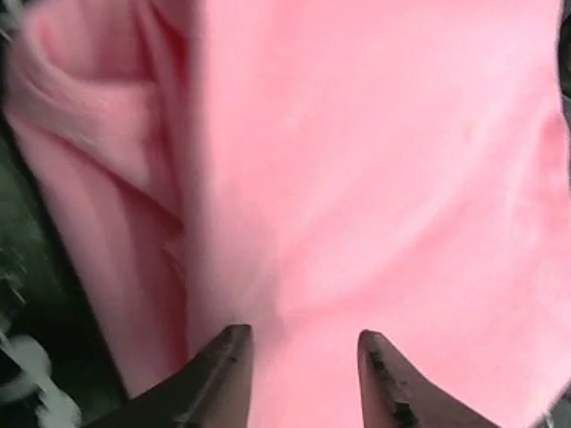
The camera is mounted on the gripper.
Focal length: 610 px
How far is the pink cloth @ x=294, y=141 laterally from where the fingertips are (mm)?
left 3mm

What's the range from the camera to the pink cloth (mm)?
~165mm

